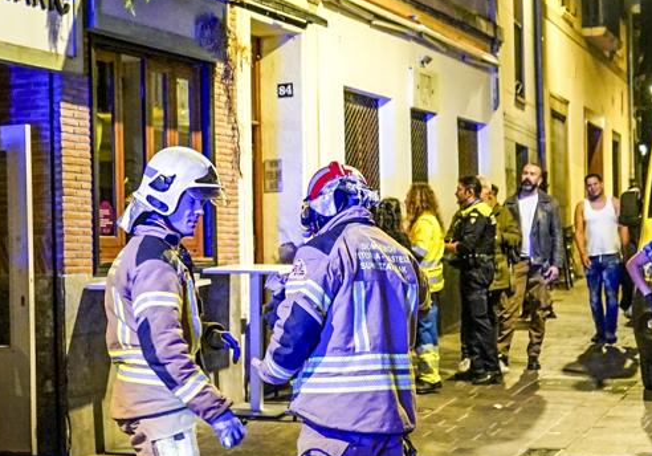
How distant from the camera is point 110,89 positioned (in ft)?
35.8

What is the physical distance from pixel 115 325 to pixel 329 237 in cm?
95

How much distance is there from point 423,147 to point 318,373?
1385cm

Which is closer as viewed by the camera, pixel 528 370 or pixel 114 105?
pixel 114 105

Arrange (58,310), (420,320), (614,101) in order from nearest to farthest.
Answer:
(58,310), (420,320), (614,101)

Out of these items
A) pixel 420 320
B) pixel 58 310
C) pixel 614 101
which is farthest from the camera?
pixel 614 101

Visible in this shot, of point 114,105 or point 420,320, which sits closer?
point 114,105

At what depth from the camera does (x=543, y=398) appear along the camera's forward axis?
12.8 meters

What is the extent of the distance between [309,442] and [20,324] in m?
5.13

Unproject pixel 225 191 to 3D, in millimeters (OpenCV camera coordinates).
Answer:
(-910, -331, 12592)

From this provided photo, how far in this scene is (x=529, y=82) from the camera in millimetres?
25220

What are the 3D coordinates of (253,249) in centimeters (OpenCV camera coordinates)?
(-72, 22, 1383)

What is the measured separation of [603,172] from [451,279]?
1769 cm

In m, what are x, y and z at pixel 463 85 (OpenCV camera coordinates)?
(1.95, -2.05, 20.43)

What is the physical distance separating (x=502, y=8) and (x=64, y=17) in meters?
14.2

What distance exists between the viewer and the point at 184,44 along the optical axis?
11726 millimetres

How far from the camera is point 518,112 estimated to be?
24048 millimetres

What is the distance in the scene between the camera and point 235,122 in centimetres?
1286

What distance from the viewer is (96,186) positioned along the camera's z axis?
10.5 m

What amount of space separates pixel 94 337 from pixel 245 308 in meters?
2.64

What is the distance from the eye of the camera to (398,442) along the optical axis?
5248mm

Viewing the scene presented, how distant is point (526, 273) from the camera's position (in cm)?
1431
